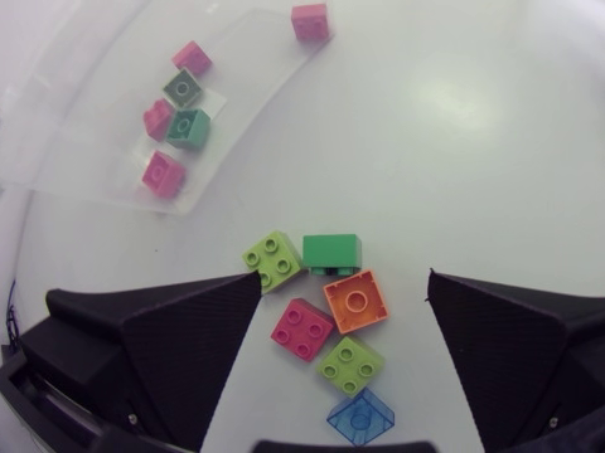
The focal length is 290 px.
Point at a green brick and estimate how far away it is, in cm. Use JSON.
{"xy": [332, 253], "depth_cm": 16.2}
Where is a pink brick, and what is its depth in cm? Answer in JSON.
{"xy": [301, 329], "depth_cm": 16.6}
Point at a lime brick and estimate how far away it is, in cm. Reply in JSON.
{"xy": [274, 257], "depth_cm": 17.9}
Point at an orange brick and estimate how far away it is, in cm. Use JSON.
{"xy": [356, 300], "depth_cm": 16.4}
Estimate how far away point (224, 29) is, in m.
0.27
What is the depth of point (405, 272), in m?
0.18
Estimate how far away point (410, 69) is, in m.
0.22
